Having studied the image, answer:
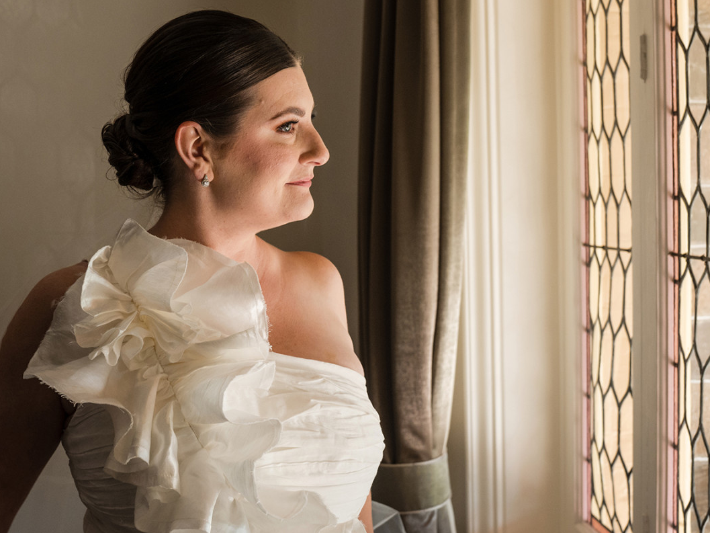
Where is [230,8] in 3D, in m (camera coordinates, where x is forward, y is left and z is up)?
(2.45, 0.40, 0.82)

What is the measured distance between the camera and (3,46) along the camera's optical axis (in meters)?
2.26

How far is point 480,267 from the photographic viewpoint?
5.91ft

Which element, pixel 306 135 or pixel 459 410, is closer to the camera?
pixel 306 135

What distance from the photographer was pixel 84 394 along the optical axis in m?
0.77

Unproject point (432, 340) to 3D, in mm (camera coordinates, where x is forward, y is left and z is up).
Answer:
(1713, -166, -161)

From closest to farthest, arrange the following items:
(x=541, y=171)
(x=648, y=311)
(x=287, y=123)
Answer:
(x=287, y=123) < (x=648, y=311) < (x=541, y=171)

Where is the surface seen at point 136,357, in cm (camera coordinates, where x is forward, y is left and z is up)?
(83, 24, -10)

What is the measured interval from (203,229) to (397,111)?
0.72 meters

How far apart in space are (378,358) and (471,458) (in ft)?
1.05

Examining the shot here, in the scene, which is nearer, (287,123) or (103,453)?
(103,453)

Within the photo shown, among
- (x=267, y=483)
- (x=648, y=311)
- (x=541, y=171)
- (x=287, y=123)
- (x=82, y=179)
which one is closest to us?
(x=267, y=483)

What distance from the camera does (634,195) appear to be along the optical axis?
1.51 metres

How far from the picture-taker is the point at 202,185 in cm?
108

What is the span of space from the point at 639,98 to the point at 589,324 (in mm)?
528

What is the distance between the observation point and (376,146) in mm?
1774

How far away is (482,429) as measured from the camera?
1.83 m

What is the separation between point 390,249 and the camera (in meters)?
1.78

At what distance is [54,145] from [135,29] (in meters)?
0.44

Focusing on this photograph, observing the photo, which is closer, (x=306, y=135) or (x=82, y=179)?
(x=306, y=135)

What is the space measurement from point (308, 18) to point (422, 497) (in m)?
1.55

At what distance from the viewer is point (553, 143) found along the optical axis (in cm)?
181

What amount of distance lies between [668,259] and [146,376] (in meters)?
1.00
